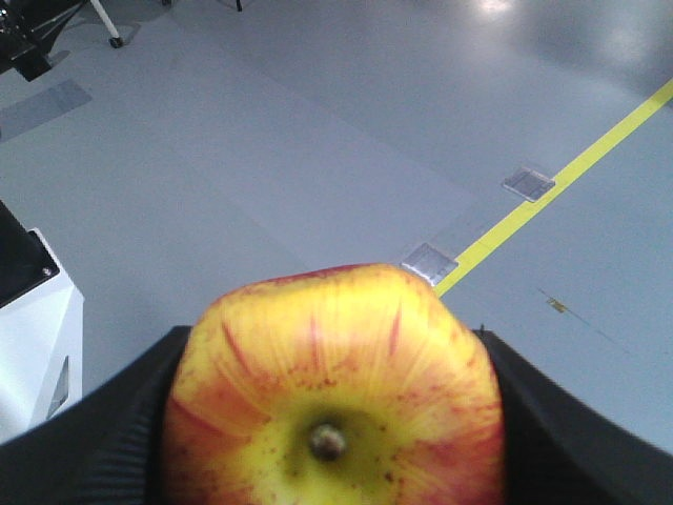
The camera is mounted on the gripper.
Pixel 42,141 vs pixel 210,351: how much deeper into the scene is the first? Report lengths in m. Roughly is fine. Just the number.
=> 1.9
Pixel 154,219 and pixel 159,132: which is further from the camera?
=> pixel 159,132
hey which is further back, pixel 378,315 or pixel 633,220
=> pixel 633,220
